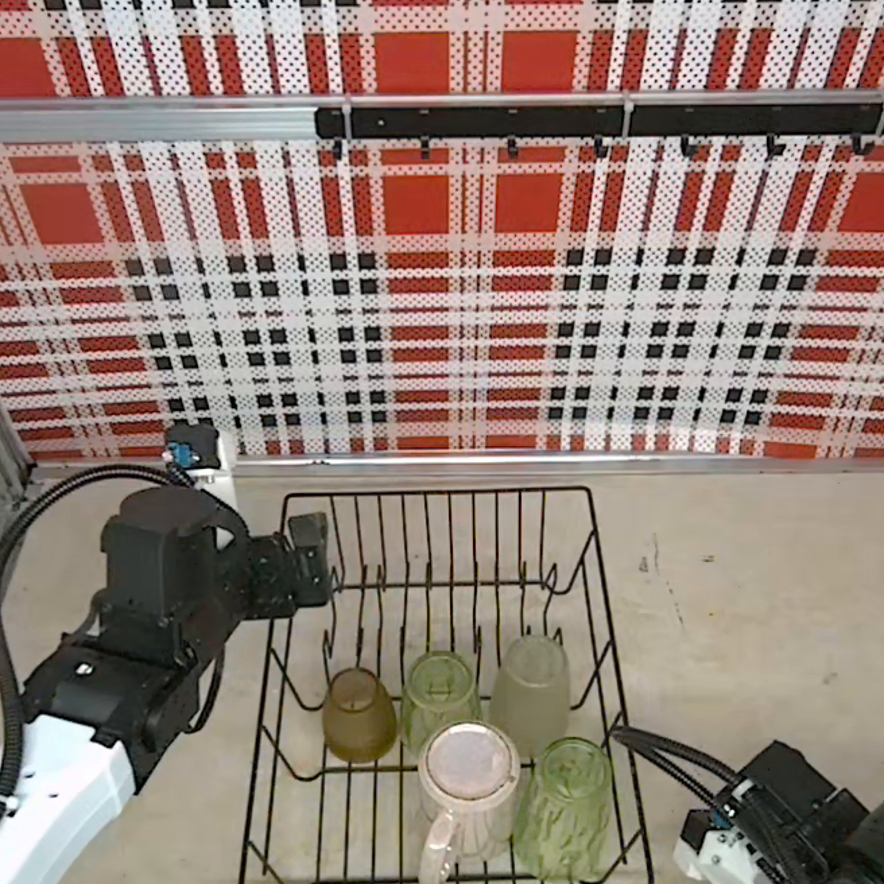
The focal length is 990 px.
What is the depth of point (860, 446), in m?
1.26
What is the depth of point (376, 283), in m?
1.10
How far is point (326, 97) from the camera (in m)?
0.91
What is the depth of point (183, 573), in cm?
58.9
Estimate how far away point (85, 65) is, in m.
0.89
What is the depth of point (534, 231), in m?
1.04
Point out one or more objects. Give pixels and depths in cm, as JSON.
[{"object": "clear green glass tumbler", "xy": [566, 802], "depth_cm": 78.6}]
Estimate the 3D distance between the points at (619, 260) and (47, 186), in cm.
59.6
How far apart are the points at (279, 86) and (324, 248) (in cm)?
17.8
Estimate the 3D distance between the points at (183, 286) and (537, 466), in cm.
50.2
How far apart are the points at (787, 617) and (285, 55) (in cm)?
76.6
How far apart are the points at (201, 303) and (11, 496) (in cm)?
38.1
